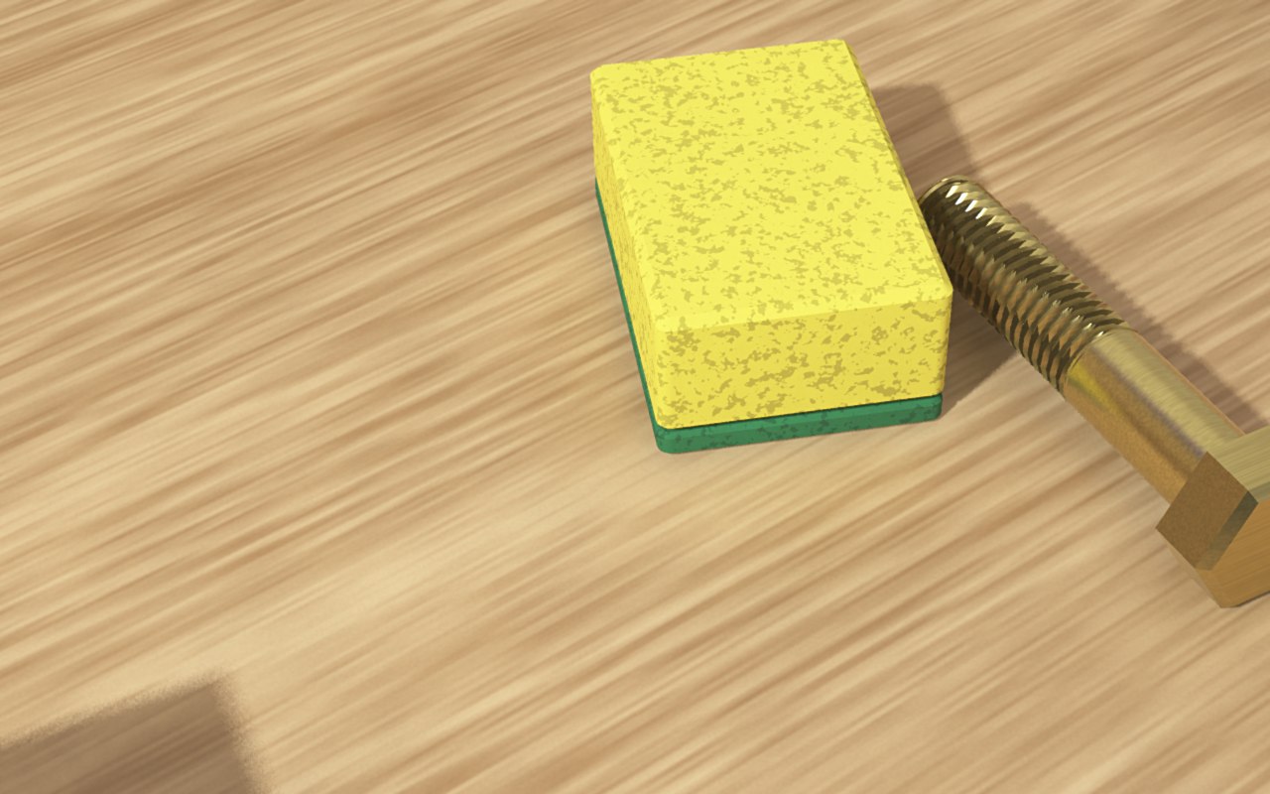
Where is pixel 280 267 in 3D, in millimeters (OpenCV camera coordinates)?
(-79, -29, 496)

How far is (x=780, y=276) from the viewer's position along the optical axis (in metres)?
0.434

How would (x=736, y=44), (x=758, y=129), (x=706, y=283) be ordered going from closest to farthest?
(x=706, y=283), (x=758, y=129), (x=736, y=44)

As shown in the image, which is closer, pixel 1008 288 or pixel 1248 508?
pixel 1248 508

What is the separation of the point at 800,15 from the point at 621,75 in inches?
3.79

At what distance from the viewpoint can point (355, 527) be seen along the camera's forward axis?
0.436m

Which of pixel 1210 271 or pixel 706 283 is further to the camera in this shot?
pixel 1210 271

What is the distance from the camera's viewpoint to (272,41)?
564 millimetres

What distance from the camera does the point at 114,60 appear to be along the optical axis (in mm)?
559

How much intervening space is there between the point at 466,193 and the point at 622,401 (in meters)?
0.081

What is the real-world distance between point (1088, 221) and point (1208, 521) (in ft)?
0.391

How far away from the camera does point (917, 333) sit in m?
0.436

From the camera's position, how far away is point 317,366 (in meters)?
0.471

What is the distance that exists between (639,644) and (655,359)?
0.058 metres

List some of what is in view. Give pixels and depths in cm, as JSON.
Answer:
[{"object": "sponge", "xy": [766, 247], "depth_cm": 44.0}]

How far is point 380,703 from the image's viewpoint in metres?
0.403

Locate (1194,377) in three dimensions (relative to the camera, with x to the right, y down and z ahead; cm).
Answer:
(11.7, -0.4, 46.2)

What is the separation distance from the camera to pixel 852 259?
43.7 cm
